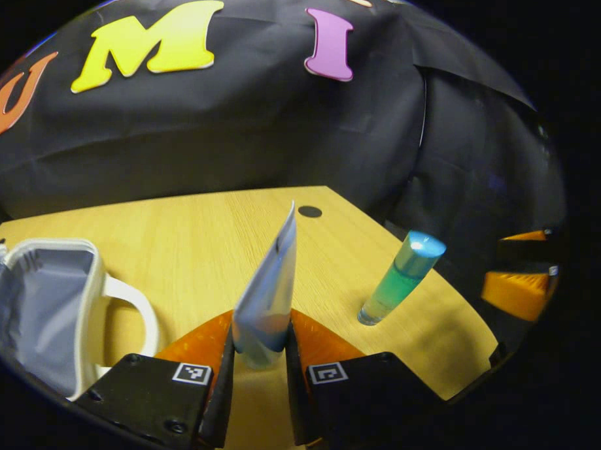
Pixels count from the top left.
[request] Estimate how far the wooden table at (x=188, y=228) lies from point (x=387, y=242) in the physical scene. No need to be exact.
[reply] 37 cm
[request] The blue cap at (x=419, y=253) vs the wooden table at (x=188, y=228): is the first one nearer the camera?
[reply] Yes.
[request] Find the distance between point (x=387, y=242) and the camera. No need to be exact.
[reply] About 38 cm from the camera.
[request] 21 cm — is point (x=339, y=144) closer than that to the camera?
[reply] No.
